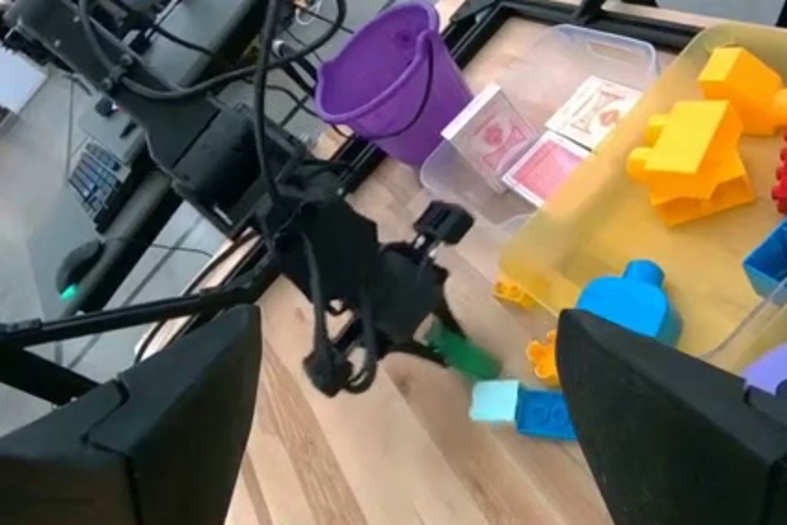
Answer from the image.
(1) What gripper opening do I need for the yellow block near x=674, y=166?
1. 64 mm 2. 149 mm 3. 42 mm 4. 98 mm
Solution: 1
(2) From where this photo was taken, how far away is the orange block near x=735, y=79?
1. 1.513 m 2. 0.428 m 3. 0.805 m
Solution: 2
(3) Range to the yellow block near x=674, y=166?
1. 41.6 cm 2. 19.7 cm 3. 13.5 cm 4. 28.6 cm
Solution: 1
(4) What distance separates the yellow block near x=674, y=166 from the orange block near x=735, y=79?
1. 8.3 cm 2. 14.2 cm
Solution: 1
